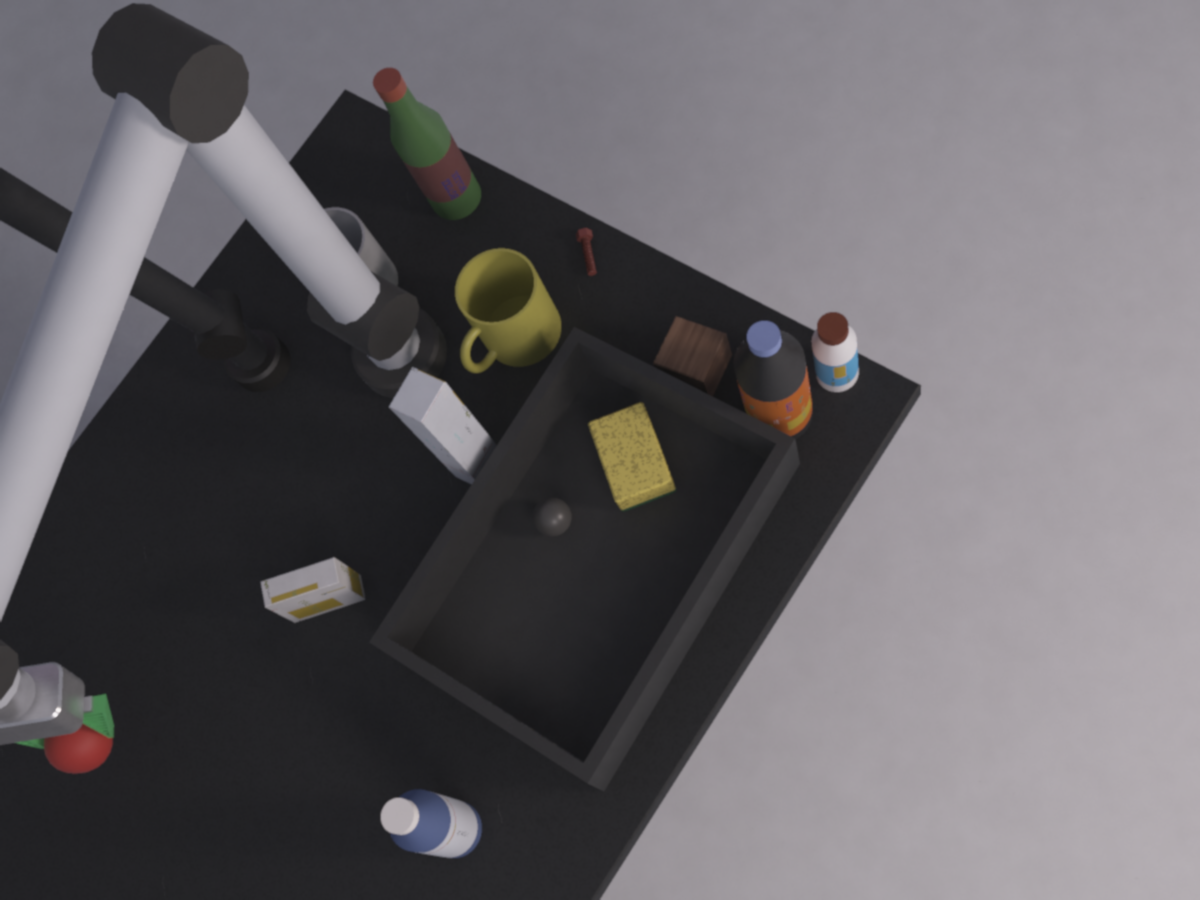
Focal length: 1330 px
Q1. Which is closer to the camera if you compare the block at (694, 355) and the bottle at (432, 824)? Return JSON.
A1. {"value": "bottle"}

Q2. Looking at this photo, is the point at (808, 486) or the point at (69, 147) farther from where the picture was taken? Return JSON.
A2. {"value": "point at (69, 147)"}

Q3. depth of the box at (313, 590) relative to the point at (230, 123), how much more
Use meters. Return JSON.
A3. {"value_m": 0.32}

Q4. If I'm looking through this camera, how far away is the mug at (501, 298)? Use meters. Return JSON.
A4. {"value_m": 1.47}

Q5. Where along the depth axis is the point at (376, 30), counting from the camera? Use meters. Return JSON.
A5. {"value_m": 2.56}

